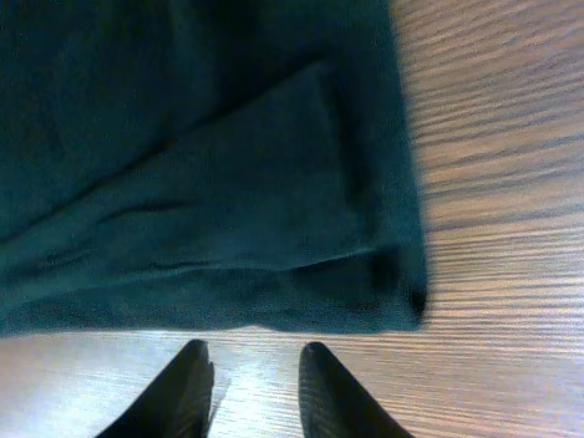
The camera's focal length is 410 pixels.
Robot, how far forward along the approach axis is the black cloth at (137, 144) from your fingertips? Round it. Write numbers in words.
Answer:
Ten centimetres
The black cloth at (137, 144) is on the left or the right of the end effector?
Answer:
Left
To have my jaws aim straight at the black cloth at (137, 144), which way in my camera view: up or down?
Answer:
Up
